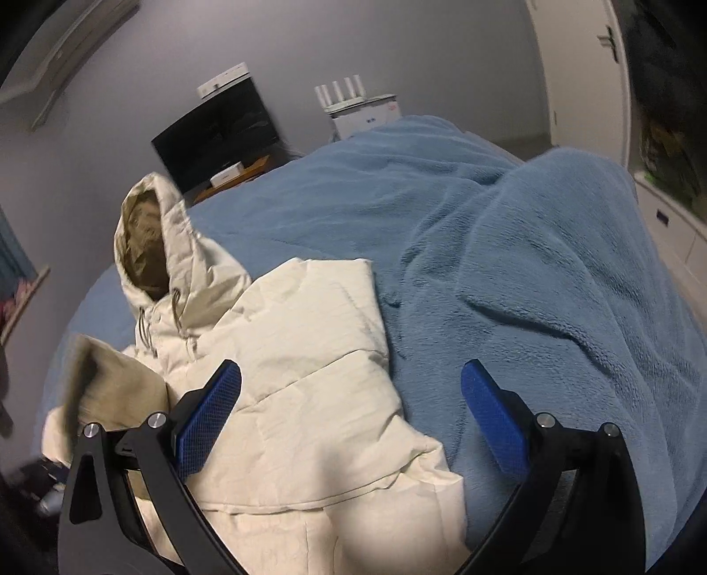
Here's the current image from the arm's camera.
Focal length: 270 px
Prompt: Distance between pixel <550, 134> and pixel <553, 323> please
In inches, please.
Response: 85.6 inches

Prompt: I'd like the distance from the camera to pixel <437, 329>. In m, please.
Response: 0.214 meters

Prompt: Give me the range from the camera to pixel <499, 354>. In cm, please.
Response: 17.0 centimeters

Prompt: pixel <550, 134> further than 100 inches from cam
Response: No

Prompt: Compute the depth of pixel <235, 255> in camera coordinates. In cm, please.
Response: 44.6 centimeters

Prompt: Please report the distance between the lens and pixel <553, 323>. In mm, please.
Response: 143 millimeters

